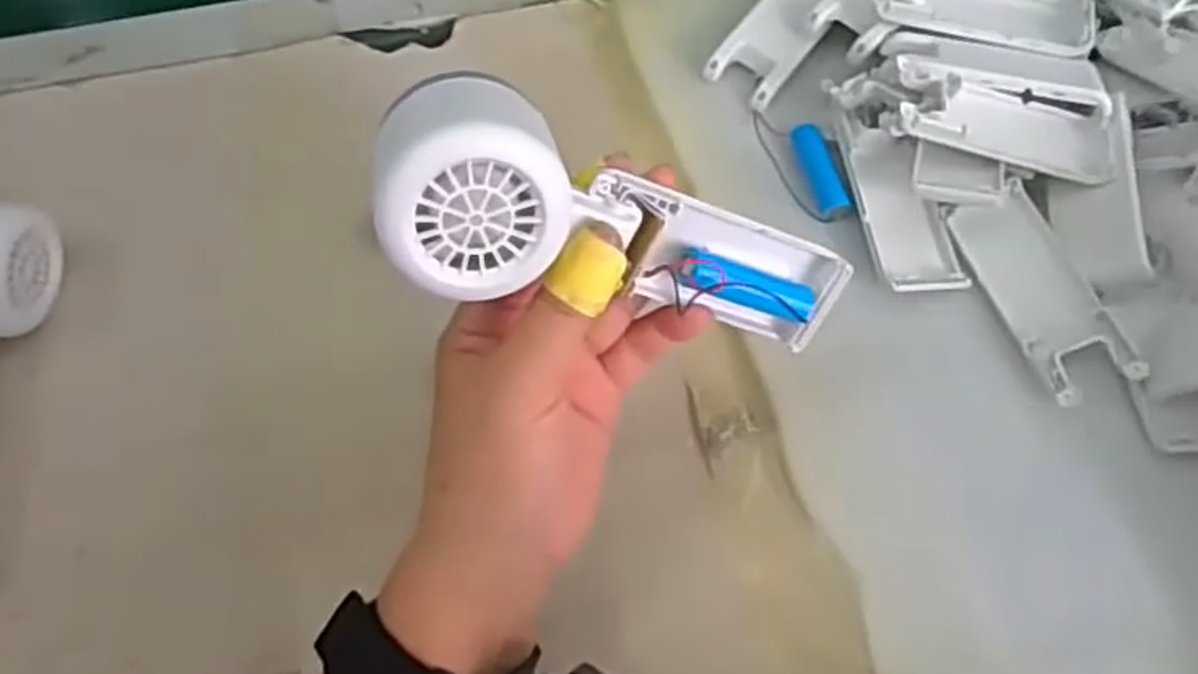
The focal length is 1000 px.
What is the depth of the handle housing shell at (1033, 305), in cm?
45.0
